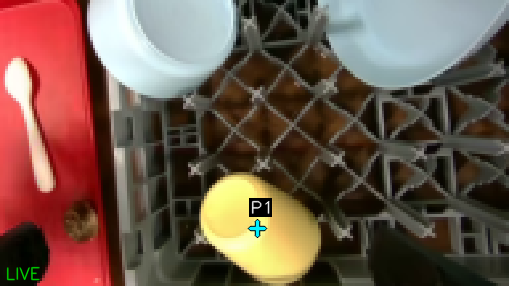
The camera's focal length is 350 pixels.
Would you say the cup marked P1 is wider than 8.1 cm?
Nope.
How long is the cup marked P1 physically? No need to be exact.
10 cm.
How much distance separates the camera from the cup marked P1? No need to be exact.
23 cm.
